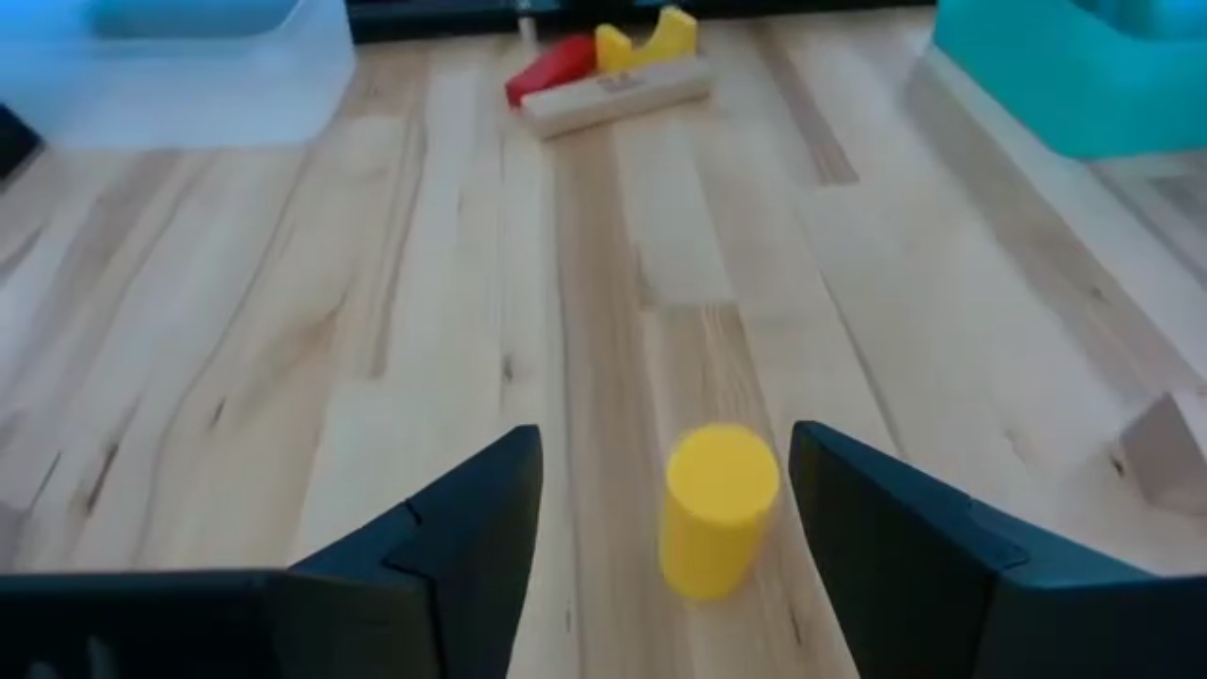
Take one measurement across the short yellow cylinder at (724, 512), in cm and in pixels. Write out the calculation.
Physical size ≈ 2.7 cm
Endpoints: (664, 506), (769, 517)
Apparent size = √((769 - 664)² + (517 - 506)²) = 106 px
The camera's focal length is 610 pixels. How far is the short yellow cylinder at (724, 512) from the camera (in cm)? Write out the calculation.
Distance from the camera = focal length × physical size / apparent size = 610 × 2.7 / 106 = 15.5 cm
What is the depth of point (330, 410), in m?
0.246
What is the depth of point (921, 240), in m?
0.301
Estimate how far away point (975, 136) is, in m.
0.358
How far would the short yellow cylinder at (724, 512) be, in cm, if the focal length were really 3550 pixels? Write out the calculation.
Distance from the camera = focal length × physical size / apparent size = 3550 × 2.7 / 106 = 90.4 cm
